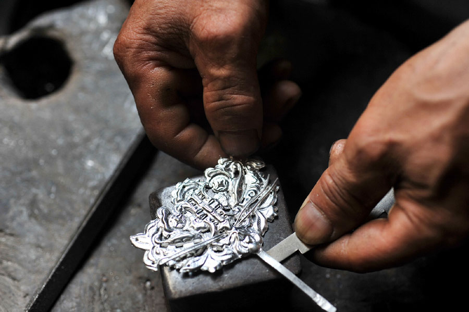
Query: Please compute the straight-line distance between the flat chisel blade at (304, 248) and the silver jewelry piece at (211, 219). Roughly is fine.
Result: 38 mm
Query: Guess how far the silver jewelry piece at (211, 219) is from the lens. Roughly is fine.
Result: 237 mm
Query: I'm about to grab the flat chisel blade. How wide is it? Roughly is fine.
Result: 9 mm
